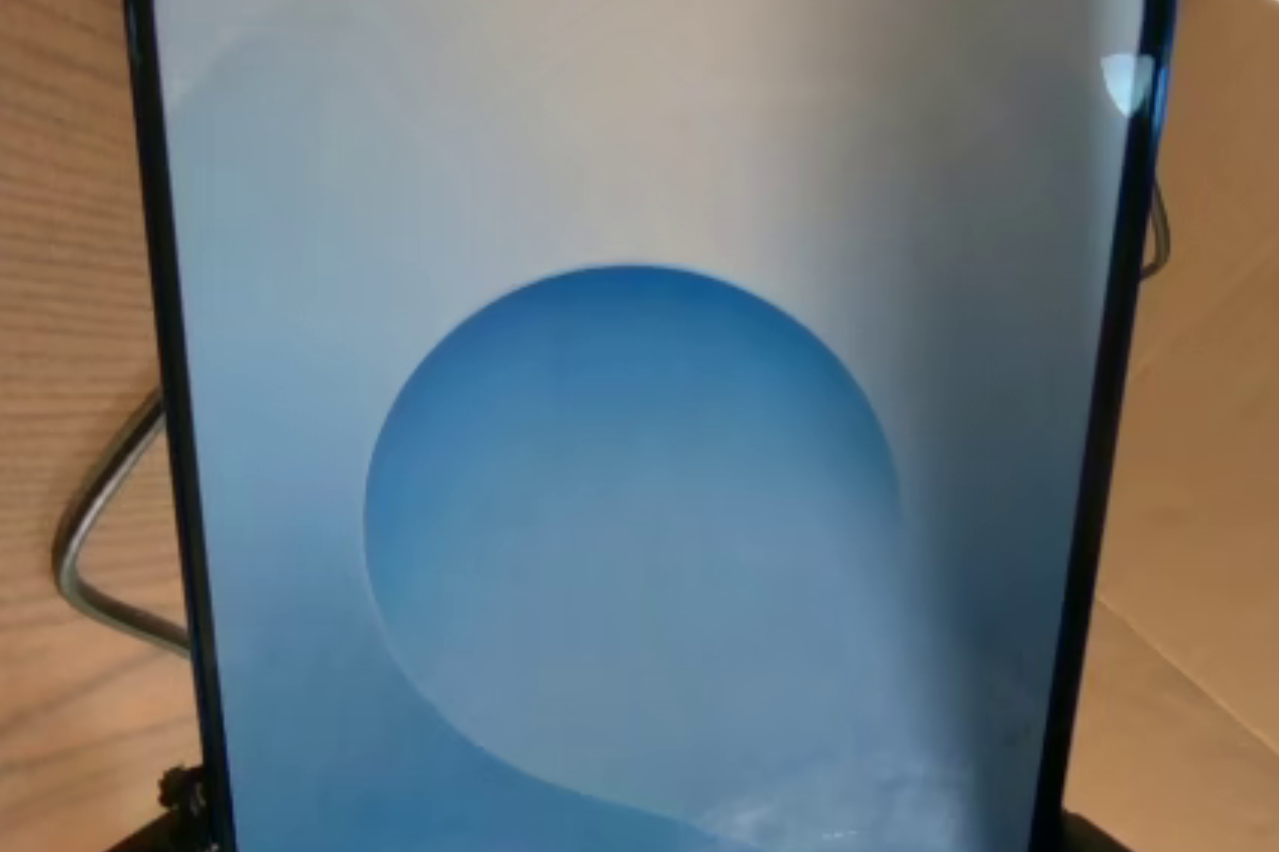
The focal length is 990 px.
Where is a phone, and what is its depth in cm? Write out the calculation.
Pixel: (645, 249)
Opposite edges: (179, 516), (1102, 516)
Size in the image = 1102 - 179 = 923 px
Actual size ≈ 7.5 cm
Distance from the camera = focal length · actual size / size in the image = 990 · 7.5 / 923 = 8.0 cm
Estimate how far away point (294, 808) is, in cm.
8.4
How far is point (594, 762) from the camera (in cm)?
8.4
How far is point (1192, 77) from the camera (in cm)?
74.1
